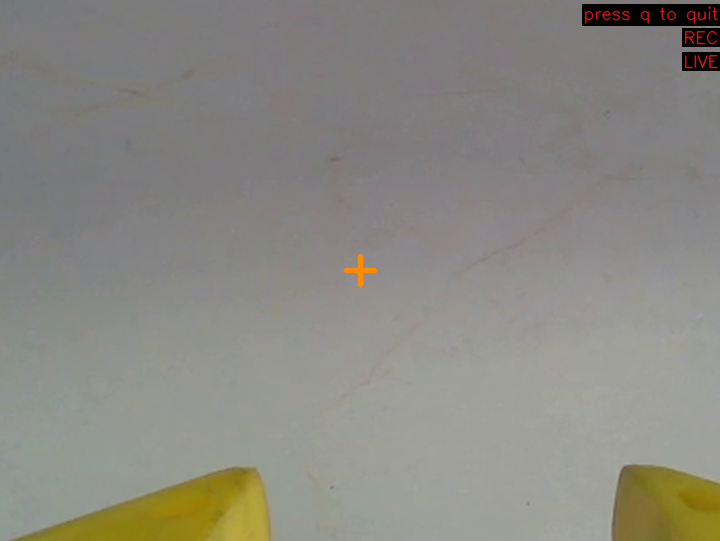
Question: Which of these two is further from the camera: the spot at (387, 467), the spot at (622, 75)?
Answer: The spot at (622, 75)

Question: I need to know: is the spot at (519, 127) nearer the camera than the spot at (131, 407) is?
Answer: No

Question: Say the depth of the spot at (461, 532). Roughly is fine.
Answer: 7 inches

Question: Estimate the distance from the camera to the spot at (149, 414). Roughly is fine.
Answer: 7 inches

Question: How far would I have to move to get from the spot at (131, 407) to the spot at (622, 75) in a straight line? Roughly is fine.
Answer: 6 inches

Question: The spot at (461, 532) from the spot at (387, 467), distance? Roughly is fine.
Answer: 1 inch

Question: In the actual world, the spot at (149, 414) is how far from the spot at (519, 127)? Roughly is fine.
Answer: 5 inches

